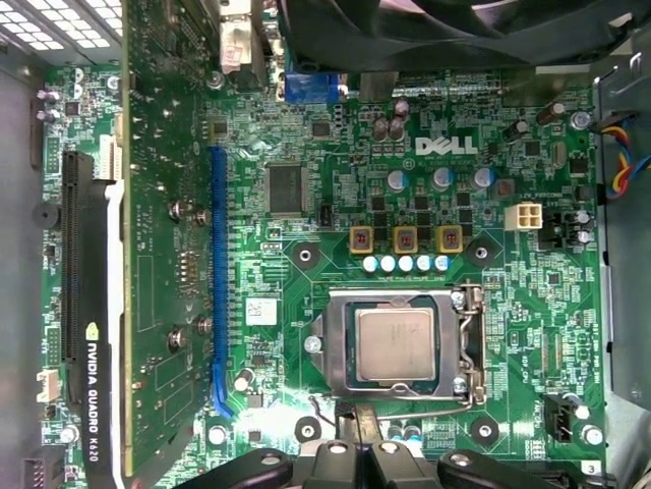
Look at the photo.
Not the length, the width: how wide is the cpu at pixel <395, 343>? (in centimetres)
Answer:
I'd say 3.2 centimetres.
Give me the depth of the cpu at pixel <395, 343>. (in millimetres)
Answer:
About 166 millimetres from the camera.
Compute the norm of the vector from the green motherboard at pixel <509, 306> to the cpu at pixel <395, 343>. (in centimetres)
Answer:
It's about 5.2 centimetres.
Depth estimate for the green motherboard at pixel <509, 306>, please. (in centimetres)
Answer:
17.1 centimetres from the camera.
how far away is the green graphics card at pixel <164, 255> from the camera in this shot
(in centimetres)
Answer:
It's about 12.3 centimetres away.
